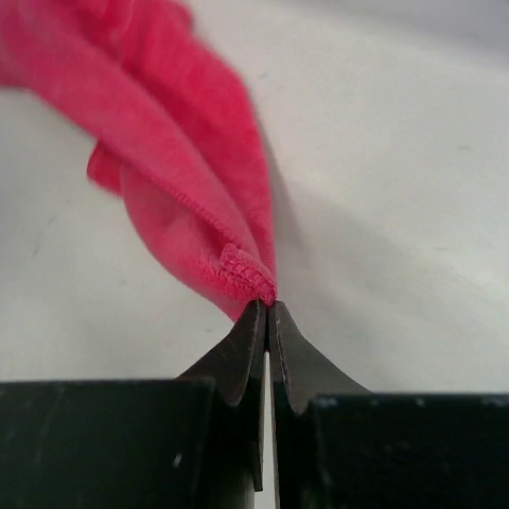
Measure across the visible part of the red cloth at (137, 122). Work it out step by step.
Real size ≈ 13.7 cm
Opposite edges: (91, 178), (202, 45)
Apparent size = √((202 - 91)² + (178 - 45)²) = 173 px
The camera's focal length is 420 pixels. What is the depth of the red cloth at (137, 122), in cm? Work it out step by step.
Depth = focal length · real size / apparent size = 420 · 13.7 / 173 = 33.3 cm
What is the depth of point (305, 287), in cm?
29.5
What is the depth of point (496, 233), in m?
0.264
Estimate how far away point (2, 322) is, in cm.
36.6
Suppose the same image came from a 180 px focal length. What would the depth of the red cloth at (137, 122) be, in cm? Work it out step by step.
Depth = focal length · real size / apparent size = 180 · 13.7 / 173 = 14.3 cm
